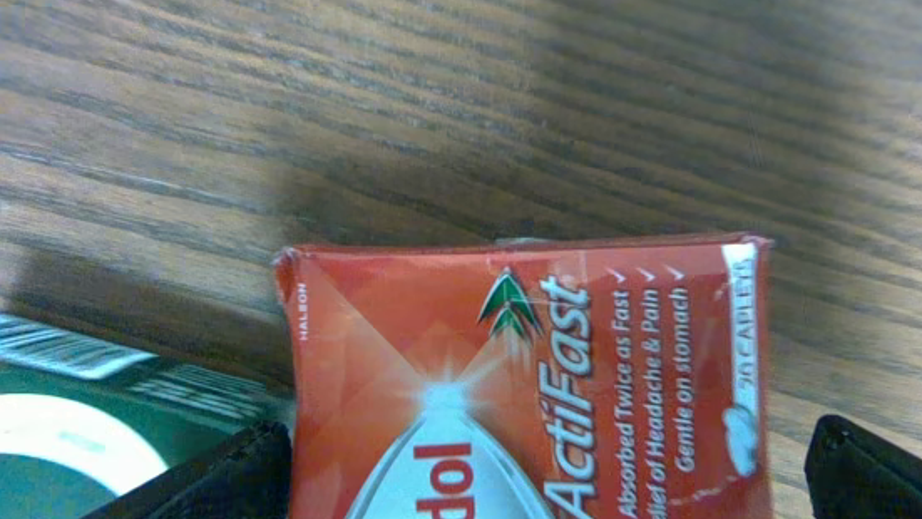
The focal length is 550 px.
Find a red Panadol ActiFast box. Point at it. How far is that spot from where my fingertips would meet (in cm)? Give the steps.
Where the fingertips would meet: at (531, 448), depth ≈ 9.5 cm
Red Panadol ActiFast box: at (526, 374), depth ≈ 8.7 cm
Forward = object depth − fingertip depth = 8.7 − 9.5 = -0.8 cm
Right of the fingertips ≈ -0.1 cm
Down from the fingertips ≈ -1.5 cm
Total distance = √(forward² + right² + down²) = √((-0.8)² + (-0.1)² + (-1.5)²) = 1.7 cm
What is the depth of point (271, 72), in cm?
11.7
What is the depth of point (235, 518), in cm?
8.0
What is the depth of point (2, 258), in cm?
11.2
